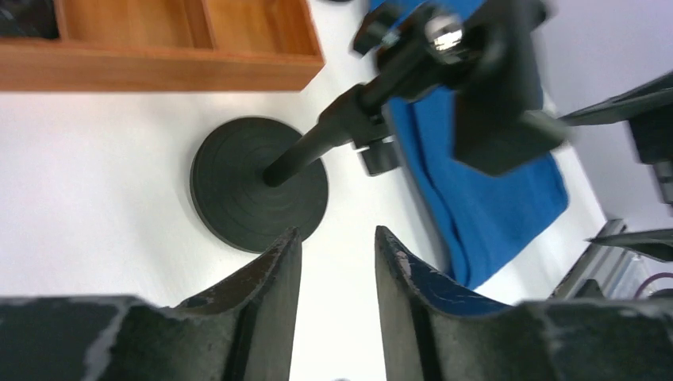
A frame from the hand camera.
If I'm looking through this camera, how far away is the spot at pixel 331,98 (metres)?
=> 0.344
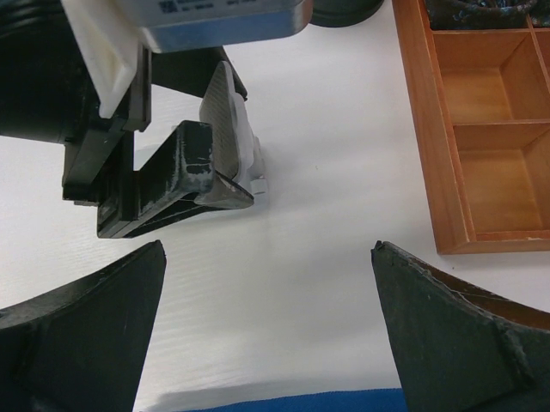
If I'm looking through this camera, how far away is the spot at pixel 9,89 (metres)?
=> 0.120
